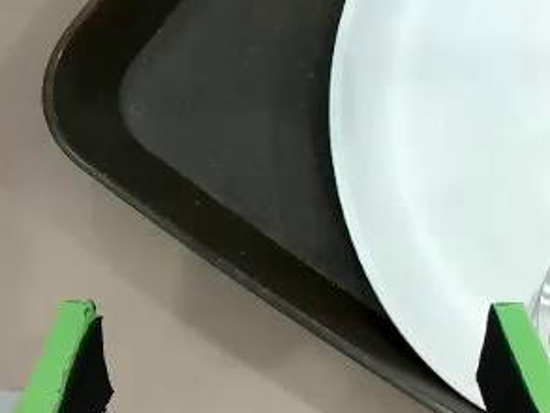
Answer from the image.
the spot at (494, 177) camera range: 0.257 m.
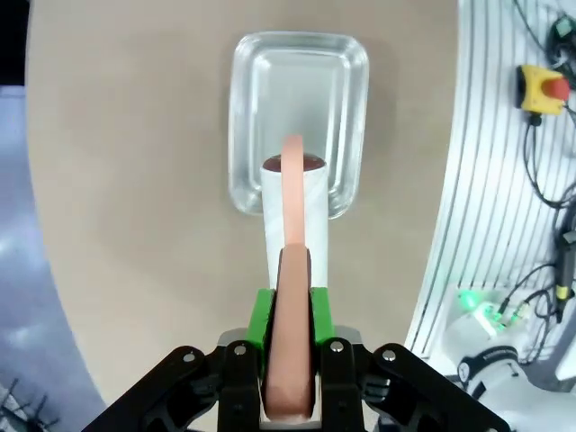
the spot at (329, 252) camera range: 0.410 m.
